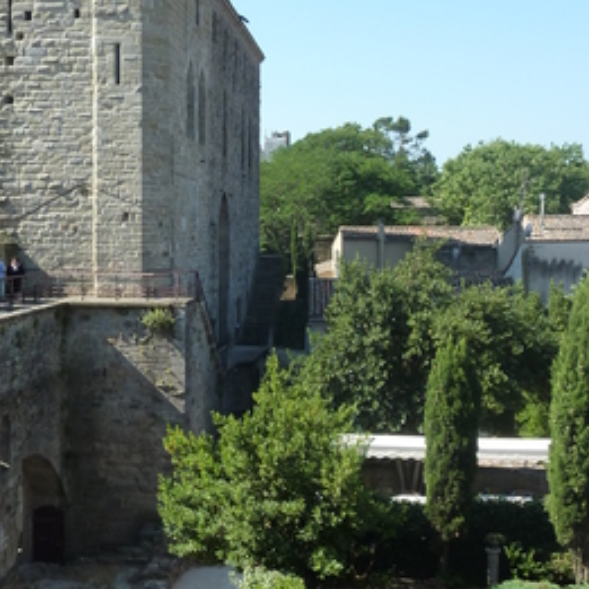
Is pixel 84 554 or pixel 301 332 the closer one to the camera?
pixel 84 554

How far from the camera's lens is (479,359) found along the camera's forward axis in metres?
21.0

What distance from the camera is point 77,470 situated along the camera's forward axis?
58.3 ft

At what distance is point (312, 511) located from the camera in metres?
13.7

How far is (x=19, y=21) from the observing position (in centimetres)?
1950

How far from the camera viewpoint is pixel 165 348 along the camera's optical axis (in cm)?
1767

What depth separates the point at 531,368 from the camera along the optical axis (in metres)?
22.0

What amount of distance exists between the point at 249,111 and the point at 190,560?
19.5m

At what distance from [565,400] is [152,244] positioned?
27.7 ft

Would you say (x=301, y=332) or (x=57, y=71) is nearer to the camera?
(x=57, y=71)

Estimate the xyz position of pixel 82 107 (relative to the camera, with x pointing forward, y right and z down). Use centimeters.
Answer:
(1945, -428, -378)

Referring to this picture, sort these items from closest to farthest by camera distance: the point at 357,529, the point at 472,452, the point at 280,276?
1. the point at 357,529
2. the point at 472,452
3. the point at 280,276

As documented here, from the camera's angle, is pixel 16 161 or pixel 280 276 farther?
pixel 280 276

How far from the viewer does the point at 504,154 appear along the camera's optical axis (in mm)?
67786

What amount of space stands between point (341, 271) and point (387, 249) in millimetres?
14289

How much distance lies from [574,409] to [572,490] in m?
1.27

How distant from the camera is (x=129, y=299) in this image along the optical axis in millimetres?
18782

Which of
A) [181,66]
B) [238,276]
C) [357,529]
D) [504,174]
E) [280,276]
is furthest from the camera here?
[504,174]

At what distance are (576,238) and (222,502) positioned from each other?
67.7 feet

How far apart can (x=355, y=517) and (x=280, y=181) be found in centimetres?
4335

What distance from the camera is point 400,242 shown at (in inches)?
1438

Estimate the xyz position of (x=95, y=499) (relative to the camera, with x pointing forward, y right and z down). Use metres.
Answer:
(17.84, -3.63, 3.74)

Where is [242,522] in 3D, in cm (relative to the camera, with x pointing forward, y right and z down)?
(1363, -72, 314)
